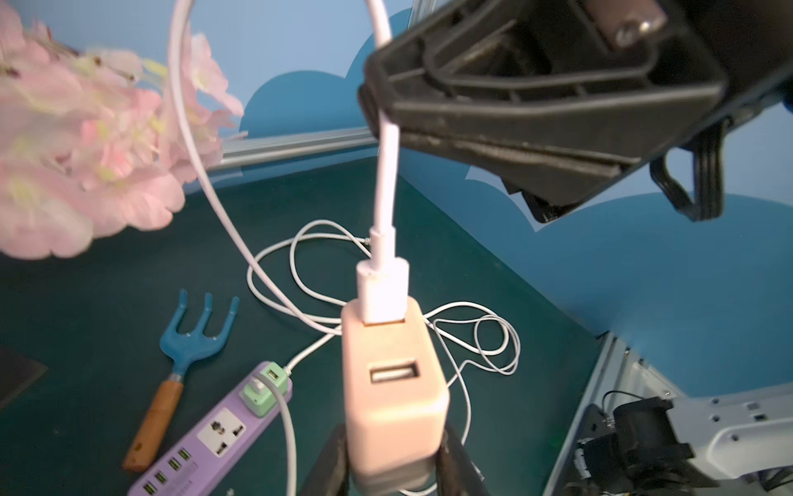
Starting from the middle of the photo, should the arm slide right or left to touch the green adapter at column 258, row 402? -> left
From the wrist camera's view, if the gripper slides left, is it moving away from or toward the blue hand rake at column 188, row 343? -> toward
With +z pointing forward from the camera, does the pink charger block at column 392, row 387 have the greater z coordinate compared with the blue hand rake at column 188, row 343? -> no
A pointer held at the pink charger block at column 392, row 387 should indicate the blue hand rake at column 188, row 343. Which way in the image does it aim horizontally, left or right? -> left
From the camera's perspective, should a hand pushing the purple power strip at column 206, row 433 sideways away from the gripper start on its left or right side? -> right
If the true camera distance of the pink charger block at column 392, row 387 were mistakenly recorded as the distance of the purple power strip at column 206, row 433, would the recorded value for the purple power strip at column 206, row 433 be too low or too high? -> too low
